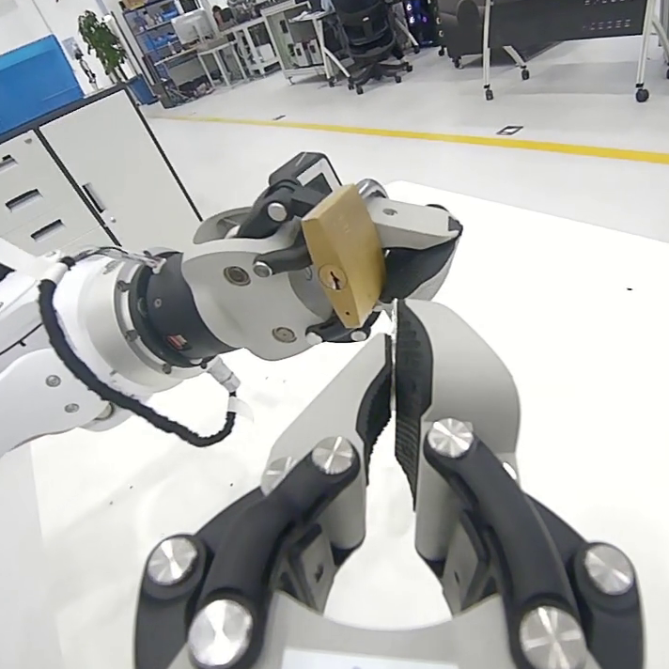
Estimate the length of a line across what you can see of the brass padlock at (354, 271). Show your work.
True size ≈ 5.2 cm
Opposite edges: (325, 199), (371, 311)
Size in pixels = √((371 − 325)² + (311 − 199)²) = 121 px
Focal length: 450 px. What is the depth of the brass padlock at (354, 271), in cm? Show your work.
Distance from the camera = focal length × true size / size in pixels = 450 × 5.2 / 121 = 19.3 cm
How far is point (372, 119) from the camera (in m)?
3.411
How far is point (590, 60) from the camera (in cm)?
285.8
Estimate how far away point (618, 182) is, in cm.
177.1
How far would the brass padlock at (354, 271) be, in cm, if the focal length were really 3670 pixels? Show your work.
Distance from the camera = focal length × true size / size in pixels = 3670 × 5.2 / 121 = 157.7 cm
